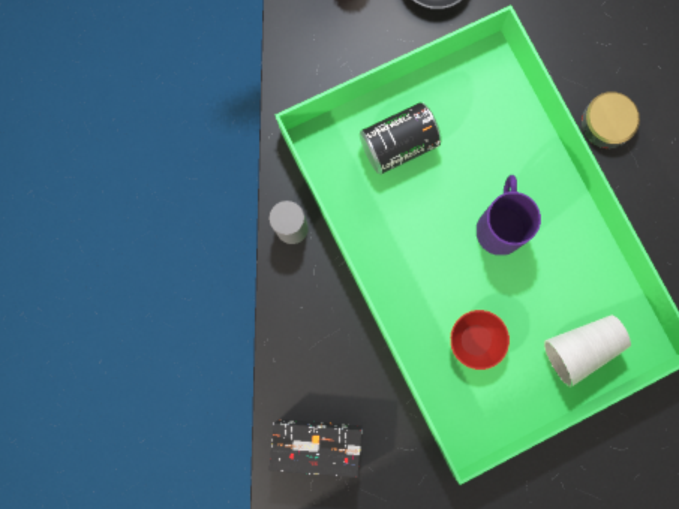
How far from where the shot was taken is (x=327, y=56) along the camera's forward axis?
1164 mm

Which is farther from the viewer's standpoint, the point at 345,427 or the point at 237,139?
the point at 237,139

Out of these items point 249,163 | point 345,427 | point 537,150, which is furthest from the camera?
point 249,163

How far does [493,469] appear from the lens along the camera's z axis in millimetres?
1061

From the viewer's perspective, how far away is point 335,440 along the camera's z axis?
39.62 inches

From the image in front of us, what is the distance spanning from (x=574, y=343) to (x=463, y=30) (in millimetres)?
501

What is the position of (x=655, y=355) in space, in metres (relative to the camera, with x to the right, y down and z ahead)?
(0.491, 0.157, 1.074)

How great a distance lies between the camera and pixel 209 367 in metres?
1.925

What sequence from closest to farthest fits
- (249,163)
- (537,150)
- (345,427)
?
(345,427) → (537,150) → (249,163)

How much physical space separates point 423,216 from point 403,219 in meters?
0.031

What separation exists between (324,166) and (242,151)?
0.920 m

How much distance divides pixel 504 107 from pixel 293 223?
0.398 meters

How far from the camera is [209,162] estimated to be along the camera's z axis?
200.7 cm

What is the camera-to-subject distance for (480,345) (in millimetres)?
1081

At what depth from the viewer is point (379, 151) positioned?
1061mm

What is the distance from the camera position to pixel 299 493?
106.5 centimetres

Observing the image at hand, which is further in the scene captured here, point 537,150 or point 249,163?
point 249,163

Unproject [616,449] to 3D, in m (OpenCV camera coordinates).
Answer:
(0.423, 0.299, 1.058)

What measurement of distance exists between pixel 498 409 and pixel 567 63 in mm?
570

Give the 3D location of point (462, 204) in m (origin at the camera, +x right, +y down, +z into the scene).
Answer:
(0.194, -0.080, 1.118)

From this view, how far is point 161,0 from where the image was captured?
6.826 ft

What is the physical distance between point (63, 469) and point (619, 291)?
149.7 centimetres
